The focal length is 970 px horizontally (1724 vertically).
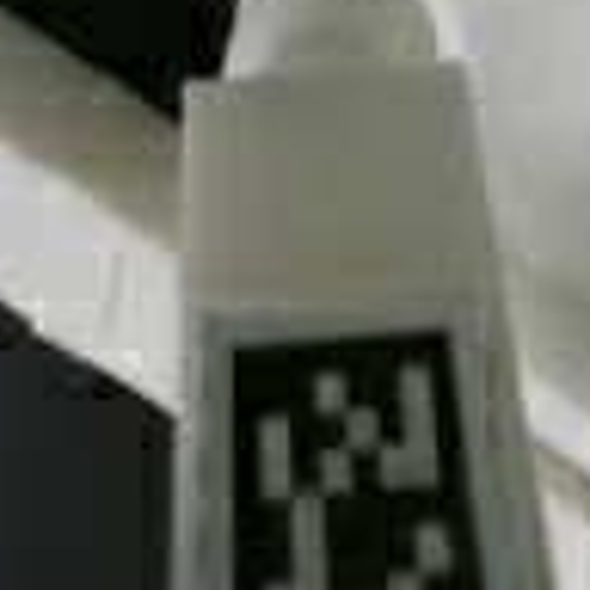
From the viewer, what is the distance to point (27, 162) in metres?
0.19

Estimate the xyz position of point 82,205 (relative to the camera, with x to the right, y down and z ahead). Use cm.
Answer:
(-4.1, -1.0, 18.8)

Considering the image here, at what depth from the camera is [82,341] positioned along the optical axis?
0.20 meters

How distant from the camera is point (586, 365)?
0.619ft

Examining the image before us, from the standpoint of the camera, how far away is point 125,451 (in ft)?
0.78

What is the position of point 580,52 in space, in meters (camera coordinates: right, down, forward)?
(0.057, -0.027, 0.192)

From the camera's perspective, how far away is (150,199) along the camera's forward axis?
194mm

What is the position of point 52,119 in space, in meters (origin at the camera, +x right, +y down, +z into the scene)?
(-0.049, -0.020, 0.197)

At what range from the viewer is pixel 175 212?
195 mm

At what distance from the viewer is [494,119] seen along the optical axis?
0.651 feet

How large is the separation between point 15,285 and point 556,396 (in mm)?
106

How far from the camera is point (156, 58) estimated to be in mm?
209

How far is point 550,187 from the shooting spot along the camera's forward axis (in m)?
0.20
